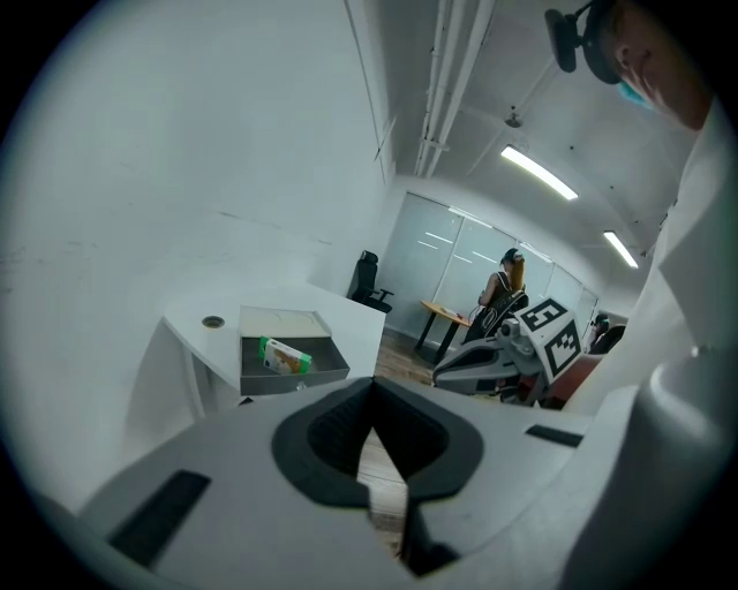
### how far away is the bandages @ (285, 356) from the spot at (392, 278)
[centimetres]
273cm.

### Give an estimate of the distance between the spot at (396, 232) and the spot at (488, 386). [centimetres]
295cm.

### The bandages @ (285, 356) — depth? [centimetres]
33cm.

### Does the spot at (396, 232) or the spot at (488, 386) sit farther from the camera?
The spot at (396, 232).

